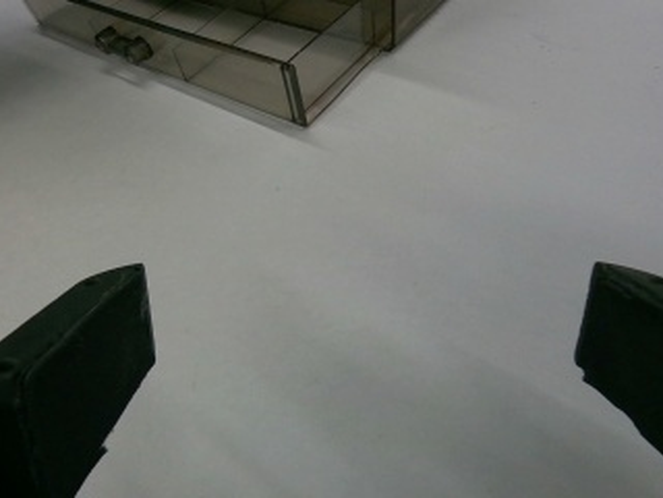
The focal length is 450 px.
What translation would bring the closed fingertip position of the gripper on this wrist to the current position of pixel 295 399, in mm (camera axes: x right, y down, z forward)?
(-17, 36, 13)

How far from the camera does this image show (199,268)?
157 mm

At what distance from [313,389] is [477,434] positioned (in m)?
0.044

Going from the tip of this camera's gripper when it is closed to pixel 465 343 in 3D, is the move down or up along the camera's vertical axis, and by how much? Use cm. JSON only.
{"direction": "down", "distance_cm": 2.1}

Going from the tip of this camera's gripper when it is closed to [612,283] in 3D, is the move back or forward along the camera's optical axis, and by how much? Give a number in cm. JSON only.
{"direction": "back", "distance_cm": 3.7}

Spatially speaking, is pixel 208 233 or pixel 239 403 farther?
pixel 208 233

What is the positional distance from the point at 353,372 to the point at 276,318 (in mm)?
30

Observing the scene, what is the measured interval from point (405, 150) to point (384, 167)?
0.013m

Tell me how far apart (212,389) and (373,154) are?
108mm

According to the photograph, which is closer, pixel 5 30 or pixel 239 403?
pixel 239 403

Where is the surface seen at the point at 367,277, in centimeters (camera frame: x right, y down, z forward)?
(1.2, 0.9, 14.7)

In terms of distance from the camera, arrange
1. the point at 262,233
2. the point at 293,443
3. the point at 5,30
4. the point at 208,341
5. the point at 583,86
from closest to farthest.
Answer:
the point at 293,443 → the point at 208,341 → the point at 262,233 → the point at 583,86 → the point at 5,30

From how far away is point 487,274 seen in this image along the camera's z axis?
144 millimetres

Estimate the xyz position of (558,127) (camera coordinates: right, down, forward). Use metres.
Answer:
(0.091, -0.049, 0.182)

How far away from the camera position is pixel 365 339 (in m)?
0.134

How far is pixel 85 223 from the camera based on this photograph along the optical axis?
0.577 ft

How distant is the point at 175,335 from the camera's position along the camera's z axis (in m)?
0.142

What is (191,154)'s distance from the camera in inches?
7.65

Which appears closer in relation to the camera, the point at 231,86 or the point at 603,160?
the point at 603,160

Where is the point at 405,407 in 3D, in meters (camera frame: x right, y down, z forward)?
(0.020, 0.043, 0.121)

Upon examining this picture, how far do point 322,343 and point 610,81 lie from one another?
6.70 inches

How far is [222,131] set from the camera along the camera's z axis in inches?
7.93

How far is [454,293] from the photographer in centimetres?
14.1

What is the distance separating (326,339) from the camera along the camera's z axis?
136mm

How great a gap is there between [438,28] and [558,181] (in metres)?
0.119

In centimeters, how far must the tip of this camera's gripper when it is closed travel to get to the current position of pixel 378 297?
3.2

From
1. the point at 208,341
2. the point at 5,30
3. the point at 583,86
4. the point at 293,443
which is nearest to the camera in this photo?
the point at 293,443
